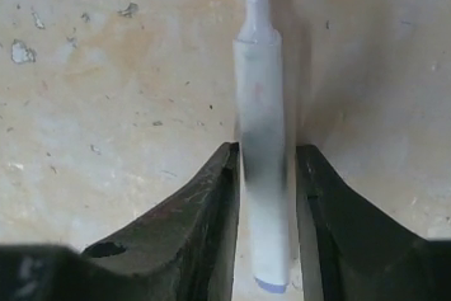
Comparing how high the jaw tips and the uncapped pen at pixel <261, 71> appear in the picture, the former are lower.
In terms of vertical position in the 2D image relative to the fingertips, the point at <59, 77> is further up.
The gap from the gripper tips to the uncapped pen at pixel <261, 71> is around 32 millimetres.
